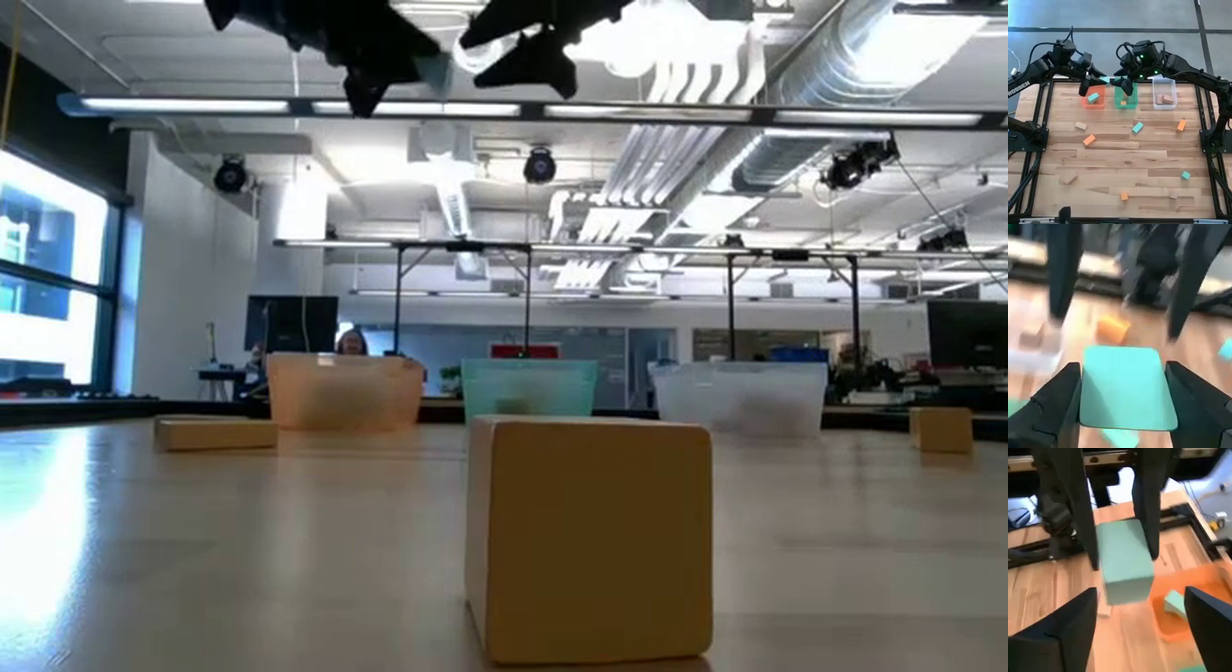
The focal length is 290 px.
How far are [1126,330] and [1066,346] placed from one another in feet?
0.414

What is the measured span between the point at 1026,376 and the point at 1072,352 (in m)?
0.103

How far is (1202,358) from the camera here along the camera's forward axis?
2.083 feet

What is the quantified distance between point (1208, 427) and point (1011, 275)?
2.202 ft

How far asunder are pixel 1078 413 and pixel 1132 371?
0.074ft

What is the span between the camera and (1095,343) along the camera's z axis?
1.939 feet

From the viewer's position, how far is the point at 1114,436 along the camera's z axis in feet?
1.449

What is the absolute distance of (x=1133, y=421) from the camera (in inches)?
3.49

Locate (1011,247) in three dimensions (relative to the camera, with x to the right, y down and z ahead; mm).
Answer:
(-293, -237, 755)

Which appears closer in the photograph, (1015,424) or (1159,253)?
(1015,424)

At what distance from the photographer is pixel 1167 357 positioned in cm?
61.1

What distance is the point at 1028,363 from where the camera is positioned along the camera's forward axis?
47.5cm

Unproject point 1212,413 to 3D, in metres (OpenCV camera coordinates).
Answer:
(0.021, 0.018, 0.070)

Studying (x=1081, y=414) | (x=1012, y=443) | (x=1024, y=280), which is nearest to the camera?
(x=1012, y=443)

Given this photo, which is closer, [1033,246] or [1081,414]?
[1081,414]

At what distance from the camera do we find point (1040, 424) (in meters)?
0.062

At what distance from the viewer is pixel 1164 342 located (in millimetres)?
644

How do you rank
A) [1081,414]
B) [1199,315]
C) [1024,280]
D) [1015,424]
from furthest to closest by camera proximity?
[1199,315]
[1024,280]
[1081,414]
[1015,424]

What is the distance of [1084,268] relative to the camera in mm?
766

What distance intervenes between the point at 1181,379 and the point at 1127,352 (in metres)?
0.022

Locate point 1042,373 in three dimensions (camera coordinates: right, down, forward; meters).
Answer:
(-0.135, 0.066, 0.500)

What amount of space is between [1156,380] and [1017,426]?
0.167 ft
